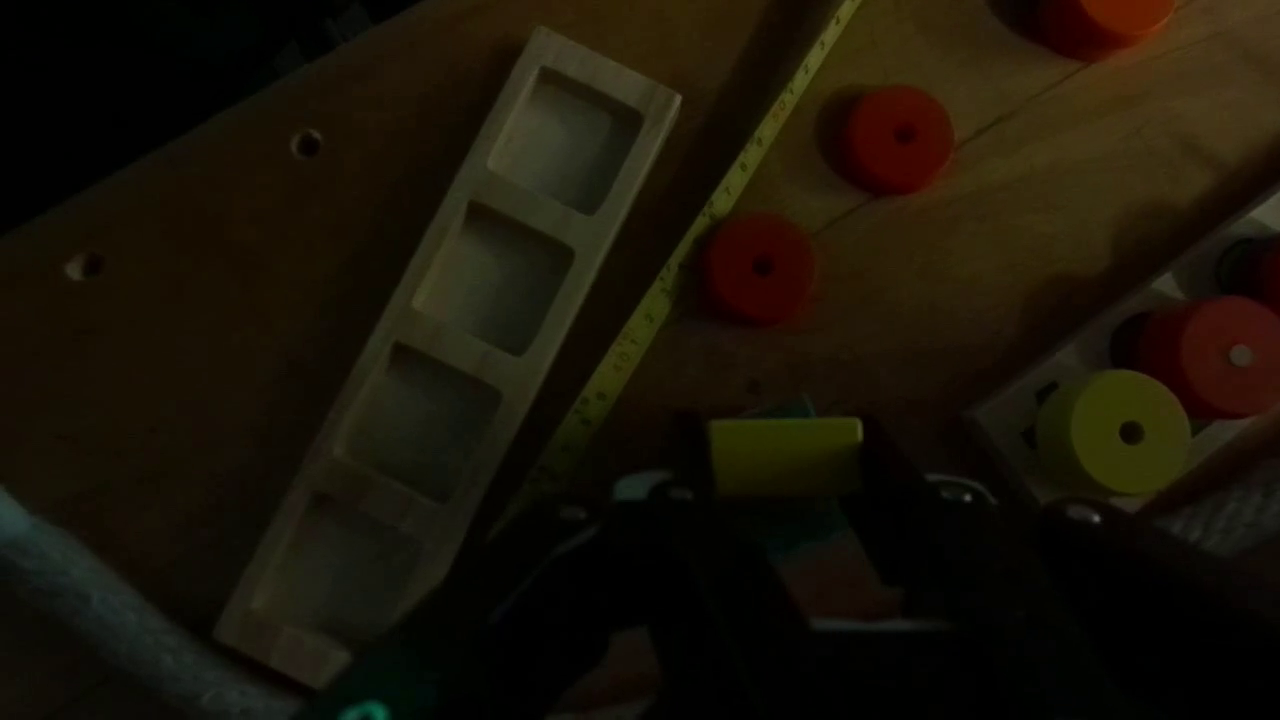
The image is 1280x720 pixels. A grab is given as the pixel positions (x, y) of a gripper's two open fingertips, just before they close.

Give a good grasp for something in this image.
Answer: [[827, 93], [957, 202]]

